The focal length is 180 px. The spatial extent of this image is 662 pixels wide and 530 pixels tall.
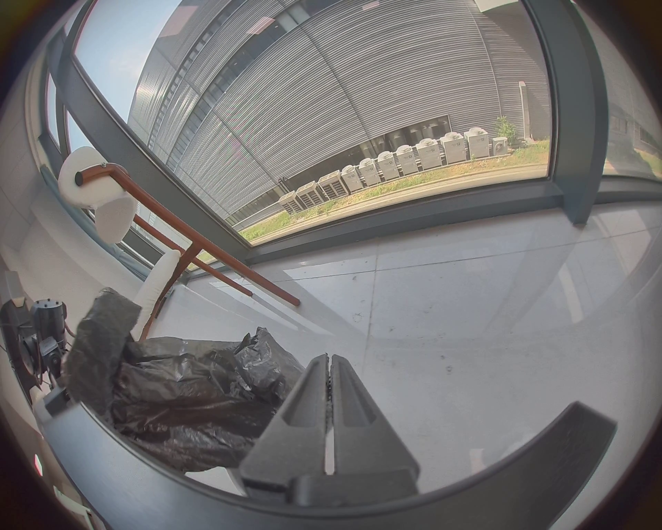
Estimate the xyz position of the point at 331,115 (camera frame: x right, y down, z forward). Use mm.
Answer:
(6, -415, 406)

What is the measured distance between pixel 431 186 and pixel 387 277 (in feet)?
1.10

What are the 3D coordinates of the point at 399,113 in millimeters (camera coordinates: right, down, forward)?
(181, -398, 362)

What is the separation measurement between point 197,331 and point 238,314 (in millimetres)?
462

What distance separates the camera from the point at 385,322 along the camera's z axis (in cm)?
43.5

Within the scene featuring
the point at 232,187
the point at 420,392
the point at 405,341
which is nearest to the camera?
the point at 420,392

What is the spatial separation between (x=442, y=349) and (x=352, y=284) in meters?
0.31

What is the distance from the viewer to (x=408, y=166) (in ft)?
1.57

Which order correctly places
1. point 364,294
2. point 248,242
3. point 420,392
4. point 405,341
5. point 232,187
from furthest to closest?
point 248,242 > point 232,187 > point 364,294 > point 405,341 > point 420,392

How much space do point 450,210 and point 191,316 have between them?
1.65m

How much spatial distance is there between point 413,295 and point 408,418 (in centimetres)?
28.8

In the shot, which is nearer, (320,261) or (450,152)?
(450,152)

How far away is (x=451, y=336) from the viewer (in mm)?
332

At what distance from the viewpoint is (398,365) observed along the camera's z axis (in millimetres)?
360

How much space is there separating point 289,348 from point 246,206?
0.65m

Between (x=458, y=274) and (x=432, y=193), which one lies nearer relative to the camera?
(x=458, y=274)

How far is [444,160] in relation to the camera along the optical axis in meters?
0.43

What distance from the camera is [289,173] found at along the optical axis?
59.6 cm

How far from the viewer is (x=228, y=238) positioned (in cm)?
89.4

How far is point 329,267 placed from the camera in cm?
66.0

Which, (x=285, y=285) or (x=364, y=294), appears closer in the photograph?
(x=364, y=294)

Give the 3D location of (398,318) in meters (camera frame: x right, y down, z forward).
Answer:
(0.171, 0.131, 0.425)

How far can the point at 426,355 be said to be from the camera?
0.34 metres
